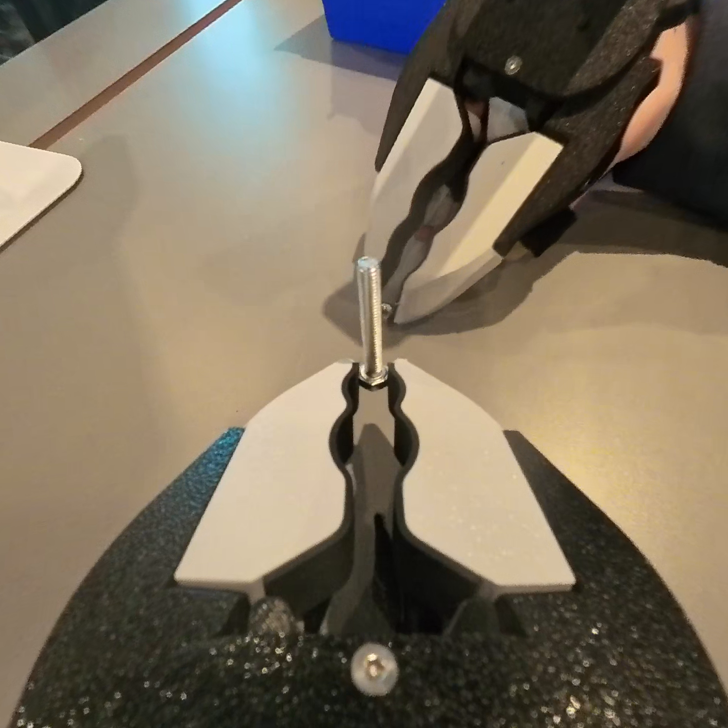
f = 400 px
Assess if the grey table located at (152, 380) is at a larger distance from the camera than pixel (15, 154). No.
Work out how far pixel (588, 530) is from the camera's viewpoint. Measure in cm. Roughly 6.9 cm.
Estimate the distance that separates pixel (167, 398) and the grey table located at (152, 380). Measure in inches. Roughly 0.6 in.
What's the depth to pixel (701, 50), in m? Roughly 0.168 m.
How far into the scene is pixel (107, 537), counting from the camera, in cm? Roughly 15.7 cm.
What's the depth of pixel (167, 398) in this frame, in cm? Roughly 19.1 cm.
